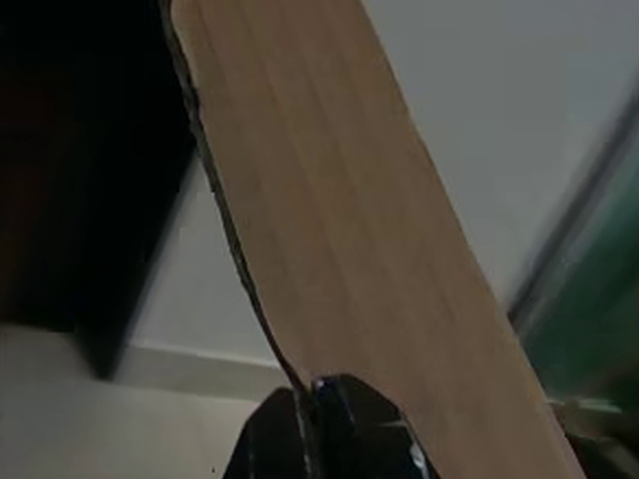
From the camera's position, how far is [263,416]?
0.319ft

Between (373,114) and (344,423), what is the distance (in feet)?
0.24

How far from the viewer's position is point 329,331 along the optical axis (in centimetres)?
13.0

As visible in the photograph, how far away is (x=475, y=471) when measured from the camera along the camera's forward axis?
0.12 m

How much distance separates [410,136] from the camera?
15.5cm

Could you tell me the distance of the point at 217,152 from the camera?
0.14 metres

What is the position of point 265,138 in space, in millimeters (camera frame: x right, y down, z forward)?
(-9, -16, 147)

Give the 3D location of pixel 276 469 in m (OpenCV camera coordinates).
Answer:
(-0.004, 0.023, 0.087)

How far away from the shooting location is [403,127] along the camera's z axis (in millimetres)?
156

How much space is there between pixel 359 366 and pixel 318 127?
44 mm

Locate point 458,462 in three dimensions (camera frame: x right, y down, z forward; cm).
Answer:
(1.9, 3.1, 12.3)

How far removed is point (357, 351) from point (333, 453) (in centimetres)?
3.6

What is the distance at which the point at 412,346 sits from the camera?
0.13 meters

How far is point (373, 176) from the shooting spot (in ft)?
0.49

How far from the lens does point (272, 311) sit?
0.424 feet
